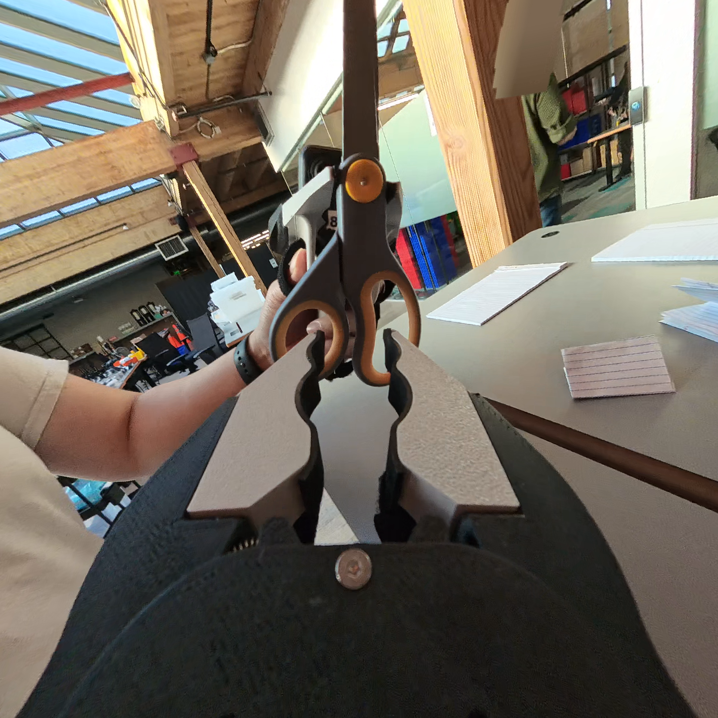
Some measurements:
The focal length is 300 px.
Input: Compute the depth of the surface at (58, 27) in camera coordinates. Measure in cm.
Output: It's about 364.3 centimetres away.
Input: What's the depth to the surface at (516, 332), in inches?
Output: Estimated at 15.3 inches.
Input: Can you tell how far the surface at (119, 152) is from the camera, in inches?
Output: The camera is 158.8 inches from the surface at (119, 152).
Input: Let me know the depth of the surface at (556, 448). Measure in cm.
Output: It's 22.7 centimetres away.
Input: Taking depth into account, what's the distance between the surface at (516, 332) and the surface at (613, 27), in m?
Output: Somewhere around 7.080 metres.
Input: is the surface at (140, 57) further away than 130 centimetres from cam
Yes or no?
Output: yes
